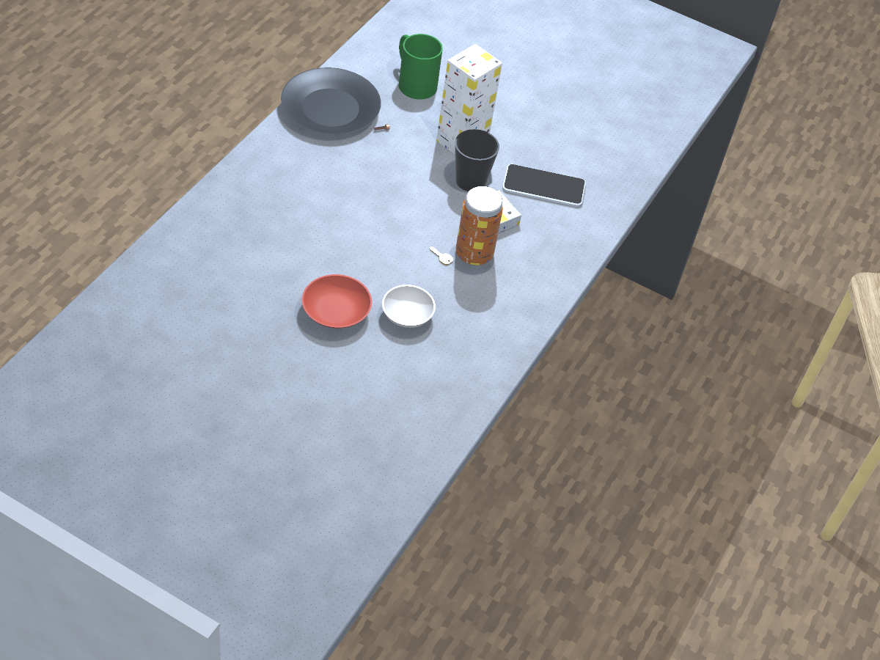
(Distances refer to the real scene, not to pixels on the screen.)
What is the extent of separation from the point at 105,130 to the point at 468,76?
1602mm

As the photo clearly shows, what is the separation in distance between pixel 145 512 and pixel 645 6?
162.6 centimetres

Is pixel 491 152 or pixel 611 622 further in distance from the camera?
pixel 611 622

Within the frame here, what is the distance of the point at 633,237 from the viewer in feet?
11.64

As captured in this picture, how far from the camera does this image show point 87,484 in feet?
6.96

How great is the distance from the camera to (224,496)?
7.005ft

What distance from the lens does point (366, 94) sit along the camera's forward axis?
2.74 m

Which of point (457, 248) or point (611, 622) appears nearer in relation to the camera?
point (457, 248)

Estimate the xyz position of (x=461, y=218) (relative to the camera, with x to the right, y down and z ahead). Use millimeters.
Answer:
(38, -195, 2440)

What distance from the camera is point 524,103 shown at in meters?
2.79

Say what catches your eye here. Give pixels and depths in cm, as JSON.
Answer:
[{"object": "cup", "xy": [474, 158], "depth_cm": 262.9}, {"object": "mug", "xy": [419, 65], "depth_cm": 270.2}]

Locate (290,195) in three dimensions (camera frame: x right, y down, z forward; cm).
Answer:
(-27.4, -24.7, 256.0)

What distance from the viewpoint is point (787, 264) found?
3.75m

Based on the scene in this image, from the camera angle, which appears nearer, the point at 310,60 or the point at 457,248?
the point at 457,248

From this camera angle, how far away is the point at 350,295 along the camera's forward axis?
2413 mm

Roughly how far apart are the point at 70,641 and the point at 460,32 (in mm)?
1680

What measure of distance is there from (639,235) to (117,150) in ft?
4.64

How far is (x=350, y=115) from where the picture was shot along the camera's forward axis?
106.68 inches
